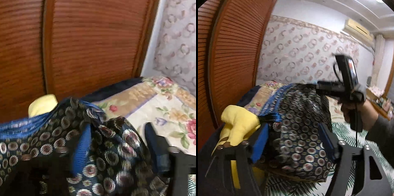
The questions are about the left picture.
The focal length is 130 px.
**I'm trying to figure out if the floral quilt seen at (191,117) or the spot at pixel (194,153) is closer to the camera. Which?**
Checking the floral quilt seen at (191,117) against the spot at pixel (194,153), the one with less depth is the spot at pixel (194,153).

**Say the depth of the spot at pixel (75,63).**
From the lens, the spot at pixel (75,63) is about 75.1cm away.

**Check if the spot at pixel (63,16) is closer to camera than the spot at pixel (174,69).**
Yes

